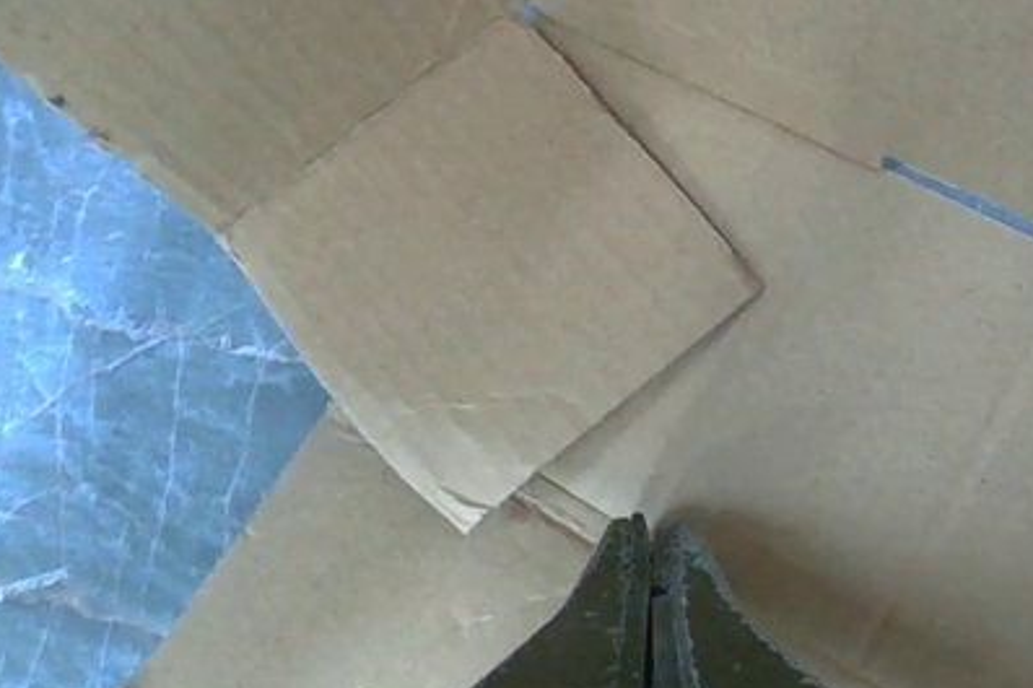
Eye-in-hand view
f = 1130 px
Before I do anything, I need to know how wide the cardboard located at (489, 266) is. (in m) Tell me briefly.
The physical width of the cardboard located at (489, 266) comes out to 0.055 m.
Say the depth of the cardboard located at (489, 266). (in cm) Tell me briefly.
The cardboard located at (489, 266) has a depth from the camera of 15.7 cm.
